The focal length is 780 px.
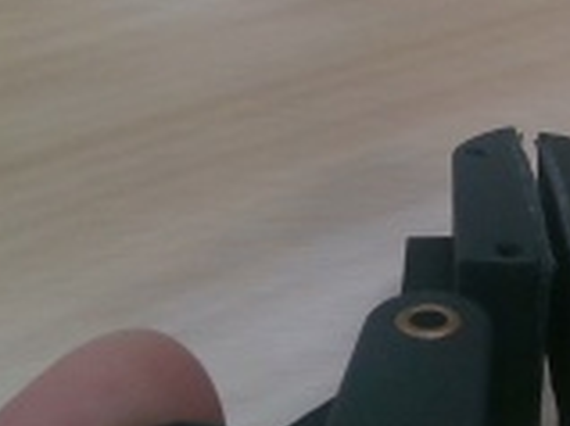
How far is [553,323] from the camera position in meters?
0.080

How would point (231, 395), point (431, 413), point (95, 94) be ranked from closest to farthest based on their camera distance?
point (431, 413), point (231, 395), point (95, 94)

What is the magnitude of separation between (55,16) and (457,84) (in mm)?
67

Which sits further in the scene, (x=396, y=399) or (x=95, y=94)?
(x=95, y=94)

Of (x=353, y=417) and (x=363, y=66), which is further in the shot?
(x=363, y=66)

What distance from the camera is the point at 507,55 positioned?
135 millimetres

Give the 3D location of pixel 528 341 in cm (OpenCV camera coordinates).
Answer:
(2.4, 1.3, 7.4)

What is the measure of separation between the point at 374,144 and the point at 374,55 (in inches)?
0.73

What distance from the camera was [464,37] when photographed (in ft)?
0.448

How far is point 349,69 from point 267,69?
1.4 centimetres

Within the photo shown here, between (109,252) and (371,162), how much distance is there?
4.0 cm

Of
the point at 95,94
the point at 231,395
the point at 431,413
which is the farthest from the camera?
the point at 95,94

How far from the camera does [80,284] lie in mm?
115

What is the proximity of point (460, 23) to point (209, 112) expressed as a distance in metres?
0.048

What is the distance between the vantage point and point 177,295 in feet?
0.374

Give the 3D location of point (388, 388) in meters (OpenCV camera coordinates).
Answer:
(0.008, 0.014, 0.063)

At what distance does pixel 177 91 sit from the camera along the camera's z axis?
13.0cm

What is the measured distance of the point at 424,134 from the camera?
0.127 meters

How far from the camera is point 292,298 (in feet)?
0.374

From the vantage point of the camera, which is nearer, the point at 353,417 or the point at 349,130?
the point at 353,417

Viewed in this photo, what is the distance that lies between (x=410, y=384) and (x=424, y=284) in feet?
0.068

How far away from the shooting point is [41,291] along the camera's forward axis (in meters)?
0.114

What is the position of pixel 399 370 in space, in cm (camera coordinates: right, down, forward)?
(1.0, 1.3, 6.5)
